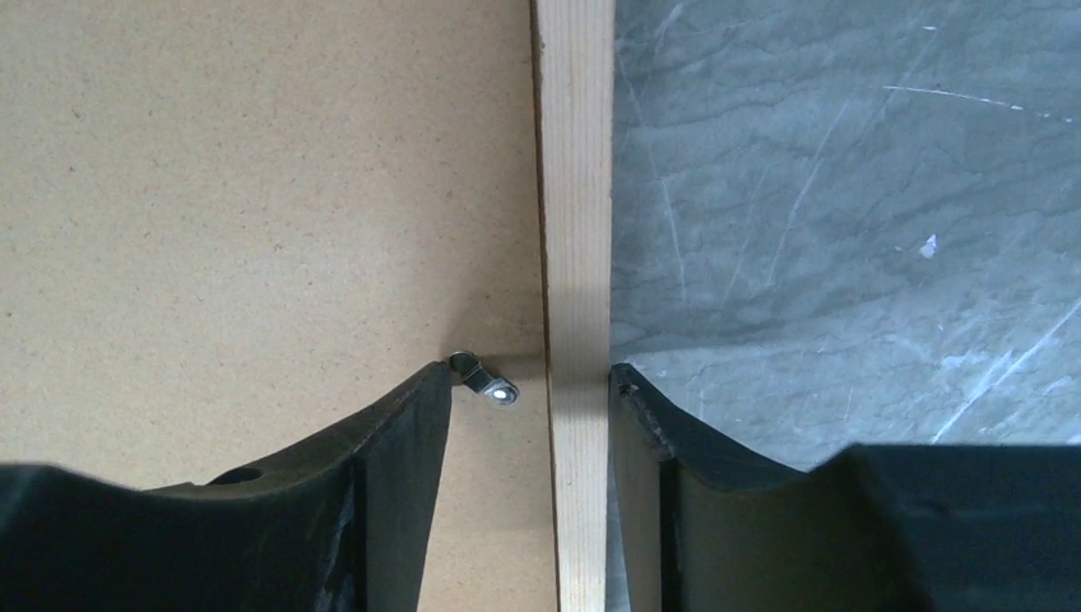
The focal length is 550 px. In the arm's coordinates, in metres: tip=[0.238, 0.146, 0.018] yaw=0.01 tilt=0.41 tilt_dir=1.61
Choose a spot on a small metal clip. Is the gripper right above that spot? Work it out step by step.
Small metal clip: pixel (482, 381)
Where the gripper would land: (530, 359)
Error right in the image ≈ -0.013 m
Error up in the image ≈ -0.005 m
Image right, in the arm's axes = (cos(yaw), sin(yaw)) = (cos(0.01), sin(0.01)) = (1.000, 0.010)
Image up, in the arm's axes = (-sin(yaw), cos(yaw)) = (-0.010, 1.000)
Move = error right * image right + error up * image up = -0.013 * (1.000, 0.010) + (-0.005) * (-0.010, 1.000) = (-0.013, -0.005) m
Target = tip + move = (0.238, 0.146) + (-0.013, -0.005) = (0.225, 0.141) m
Length of the move = sqrt((-0.013)^2 + (-0.005)^2) = 0.014 m
Lined up (within 0.02 m)? 0.014 < 0.02, so yes
